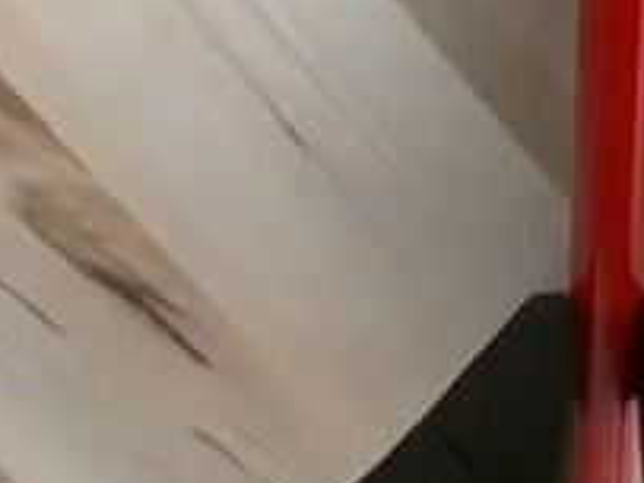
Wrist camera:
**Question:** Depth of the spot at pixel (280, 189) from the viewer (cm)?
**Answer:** 12.1

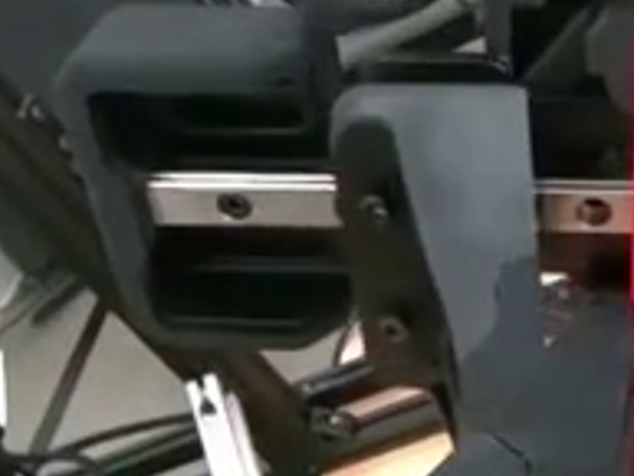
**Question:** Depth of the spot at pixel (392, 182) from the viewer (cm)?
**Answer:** 15.8

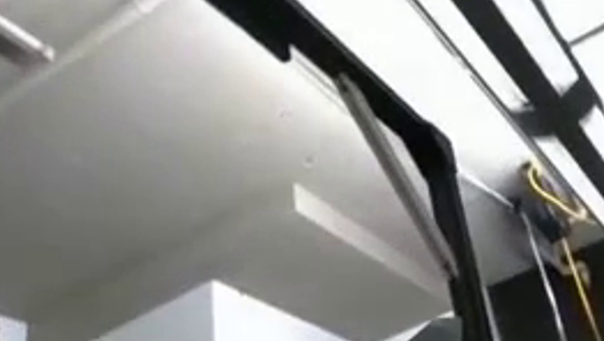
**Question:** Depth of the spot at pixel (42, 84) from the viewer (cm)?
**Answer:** 225.0

